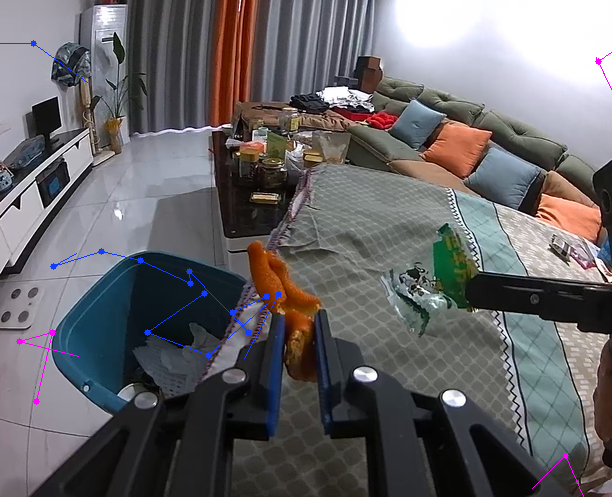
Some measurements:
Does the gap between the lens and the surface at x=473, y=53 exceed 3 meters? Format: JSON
{"answer": false}
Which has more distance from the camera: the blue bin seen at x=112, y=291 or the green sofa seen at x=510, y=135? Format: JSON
{"answer": "green sofa"}
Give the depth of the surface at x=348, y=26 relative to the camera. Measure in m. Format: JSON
{"answer_m": 2.86}
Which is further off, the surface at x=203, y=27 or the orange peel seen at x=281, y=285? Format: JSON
{"answer": "surface at x=203, y=27"}
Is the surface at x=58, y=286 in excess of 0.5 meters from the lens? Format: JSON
{"answer": true}
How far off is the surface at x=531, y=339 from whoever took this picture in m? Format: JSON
{"answer_m": 0.21}
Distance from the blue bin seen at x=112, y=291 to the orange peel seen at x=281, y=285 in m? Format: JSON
{"answer_m": 0.28}
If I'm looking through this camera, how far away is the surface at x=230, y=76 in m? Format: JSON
{"answer_m": 2.86}
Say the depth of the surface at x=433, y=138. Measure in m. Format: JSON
{"answer_m": 1.96}
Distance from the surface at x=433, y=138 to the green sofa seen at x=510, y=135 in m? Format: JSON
{"answer_m": 0.65}
